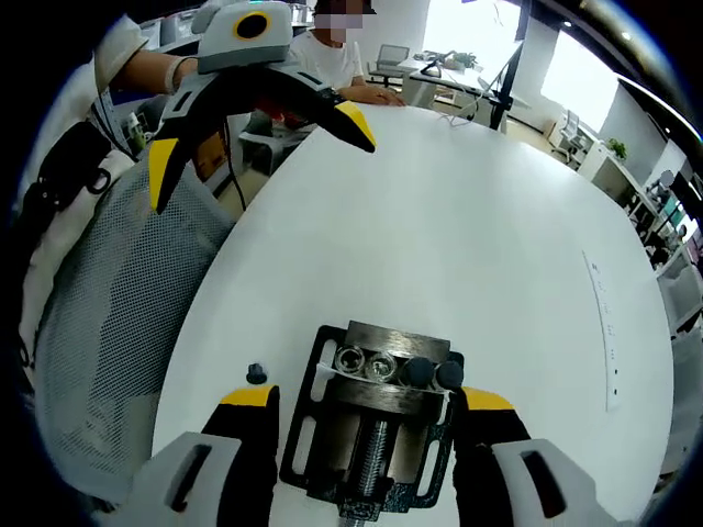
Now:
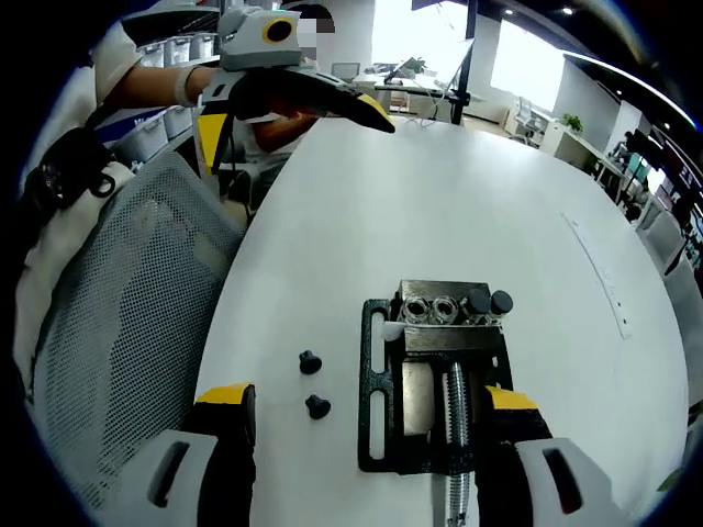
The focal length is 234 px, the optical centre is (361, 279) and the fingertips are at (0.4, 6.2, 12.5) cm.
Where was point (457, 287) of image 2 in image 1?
[412, 340]
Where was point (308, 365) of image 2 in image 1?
[254, 377]
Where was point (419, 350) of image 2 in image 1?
[344, 401]
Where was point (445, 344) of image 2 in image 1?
[374, 401]
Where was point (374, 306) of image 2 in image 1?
[328, 333]
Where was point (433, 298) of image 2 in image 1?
[376, 350]
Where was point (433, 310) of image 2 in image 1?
[370, 364]
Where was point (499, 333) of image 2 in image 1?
[443, 401]
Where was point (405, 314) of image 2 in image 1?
[340, 362]
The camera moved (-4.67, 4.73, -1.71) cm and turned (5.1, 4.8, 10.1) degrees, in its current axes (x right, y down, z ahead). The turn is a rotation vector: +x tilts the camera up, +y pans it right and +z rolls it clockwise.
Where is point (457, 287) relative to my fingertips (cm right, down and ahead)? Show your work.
Same point in image 1: (412, 340)
Lens distortion: small
Without the rotation = (412, 340) rotated by (-5.1, -4.8, -10.1) degrees = (405, 353)
Parallax in y = 353 - 287 = 66 px
Pixels from centre = 353 - 279 = 74 px
Depth = (focal length · move down - pixels from centre · move ahead) / parallax = (234 · 4.73 - 74 · (-1.71)) / 66 = (1106.82 - (-126.54)) / 66 = 1233.36 / 66 = 18.7 cm
Right of the camera ≈ 8.2 cm
Down from the camera ≈ 0.7 cm
From the fingertips = (right, down, depth) - fingertips = (8.2, 0.7, 18.7) - (0.4, 6.2, 12.5) = (7.8, -5.5, 6.2) cm
Would the fingertips close on that exact spot? no
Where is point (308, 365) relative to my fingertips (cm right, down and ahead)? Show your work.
Same point in image 1: (254, 377)
Lens distortion: too large to triangulate
Depth ≈ 17.4 cm
Right of the camera ≈ -4.2 cm
Down from the camera ≈ 6.9 cm
From the fingertips = (right, down, depth) - fingertips = (-4.2, 6.9, 17.4) - (0.4, 6.2, 12.5) = (-4.6, 0.7, 4.9) cm
Would the fingertips close on that exact spot? no
